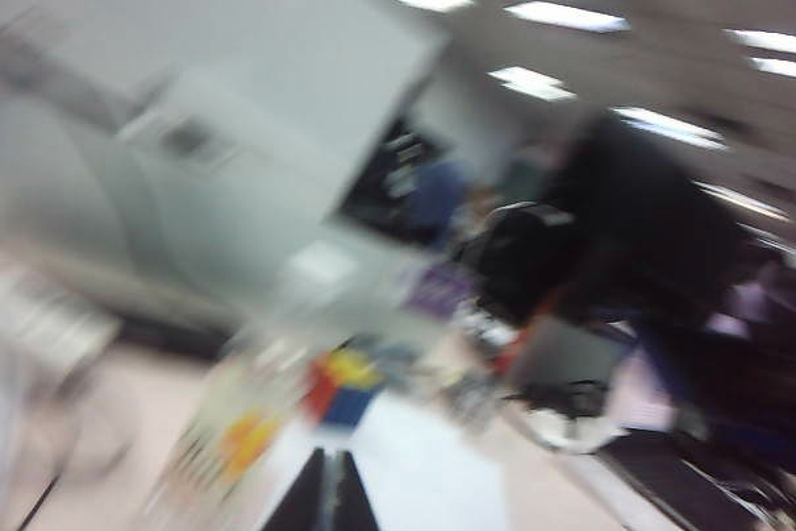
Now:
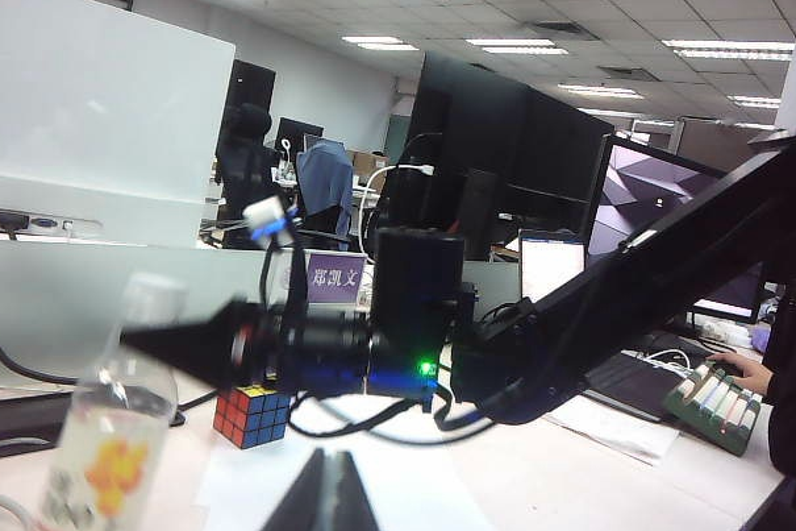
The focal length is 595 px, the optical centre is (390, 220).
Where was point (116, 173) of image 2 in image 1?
[284, 129]
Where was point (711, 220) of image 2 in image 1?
moved
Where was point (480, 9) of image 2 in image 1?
[646, 82]
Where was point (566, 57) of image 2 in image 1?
[724, 156]
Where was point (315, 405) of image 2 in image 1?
[386, 403]
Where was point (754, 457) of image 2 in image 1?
out of view
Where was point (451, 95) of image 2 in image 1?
[608, 156]
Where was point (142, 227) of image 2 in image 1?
[288, 184]
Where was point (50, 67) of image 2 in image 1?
[264, 18]
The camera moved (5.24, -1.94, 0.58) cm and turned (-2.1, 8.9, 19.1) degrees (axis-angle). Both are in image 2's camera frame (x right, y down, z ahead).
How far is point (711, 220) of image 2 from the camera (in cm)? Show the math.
Same point in image 1: it moved, so can't triangulate
Depth: about 37.8 cm
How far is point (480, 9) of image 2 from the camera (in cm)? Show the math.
Same point in image 1: (646, 82)
Lens distortion: small
Corrected for the turn = (646, 82) rotated by (2.1, -8.9, -19.1) degrees = (487, 7)
Shift in x = 487 - 480 = 7 px, too small to triangulate
Depth: about 521.1 cm
